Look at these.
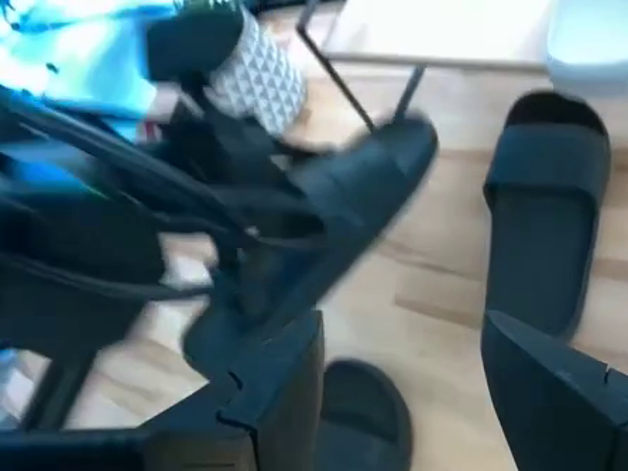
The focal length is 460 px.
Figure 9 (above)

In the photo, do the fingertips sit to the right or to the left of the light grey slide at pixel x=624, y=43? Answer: left
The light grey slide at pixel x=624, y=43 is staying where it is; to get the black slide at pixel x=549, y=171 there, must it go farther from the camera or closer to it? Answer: closer
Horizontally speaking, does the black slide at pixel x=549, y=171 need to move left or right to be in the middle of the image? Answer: left
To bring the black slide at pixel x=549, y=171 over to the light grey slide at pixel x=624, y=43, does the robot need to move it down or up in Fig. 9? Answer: up
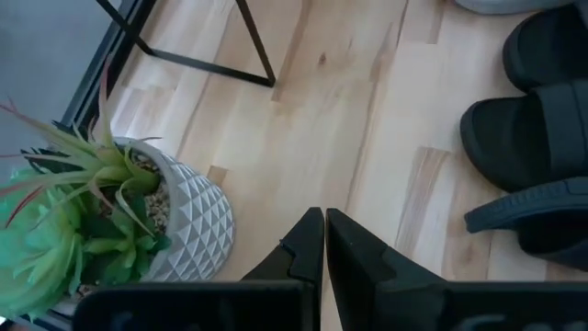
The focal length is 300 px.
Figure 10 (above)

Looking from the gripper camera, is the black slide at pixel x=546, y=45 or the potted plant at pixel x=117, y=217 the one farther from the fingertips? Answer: the black slide
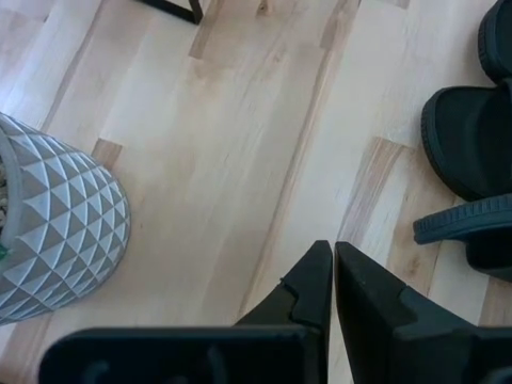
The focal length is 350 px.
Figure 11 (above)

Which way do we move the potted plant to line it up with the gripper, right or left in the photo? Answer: right
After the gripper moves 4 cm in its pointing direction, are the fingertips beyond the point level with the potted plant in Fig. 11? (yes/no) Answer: no
